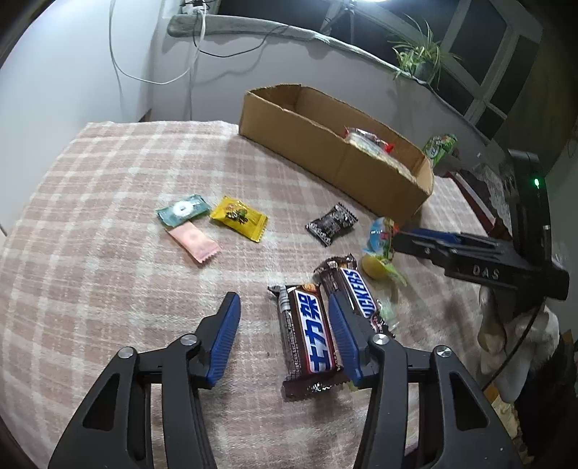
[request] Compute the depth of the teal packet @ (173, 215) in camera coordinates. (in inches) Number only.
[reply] 6.7
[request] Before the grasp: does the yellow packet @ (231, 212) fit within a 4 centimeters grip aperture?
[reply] Yes
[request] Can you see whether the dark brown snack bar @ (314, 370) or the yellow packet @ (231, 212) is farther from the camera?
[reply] yellow packet
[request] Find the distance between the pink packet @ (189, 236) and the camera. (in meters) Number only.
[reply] 0.162
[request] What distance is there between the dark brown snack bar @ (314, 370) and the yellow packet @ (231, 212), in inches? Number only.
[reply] 5.3
